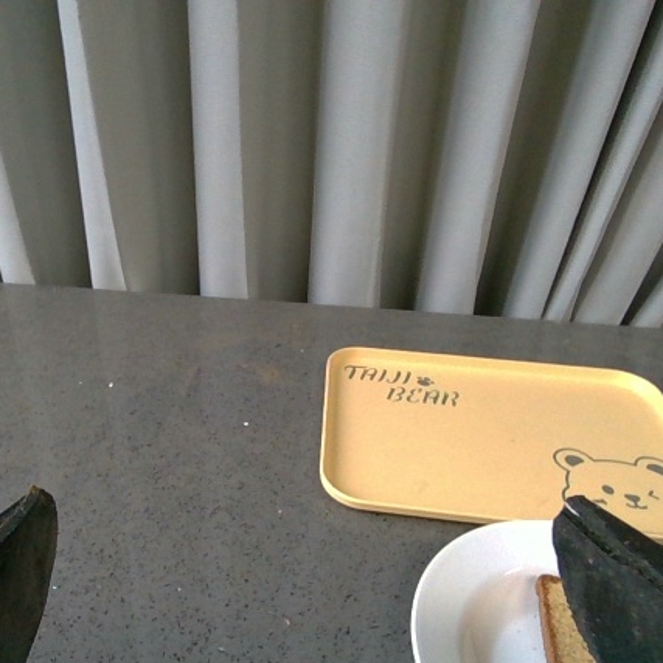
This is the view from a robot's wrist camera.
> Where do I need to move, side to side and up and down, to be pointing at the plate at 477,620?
right 12.5 centimeters / down 22.8 centimeters
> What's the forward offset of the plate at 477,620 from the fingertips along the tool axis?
16.0 centimeters
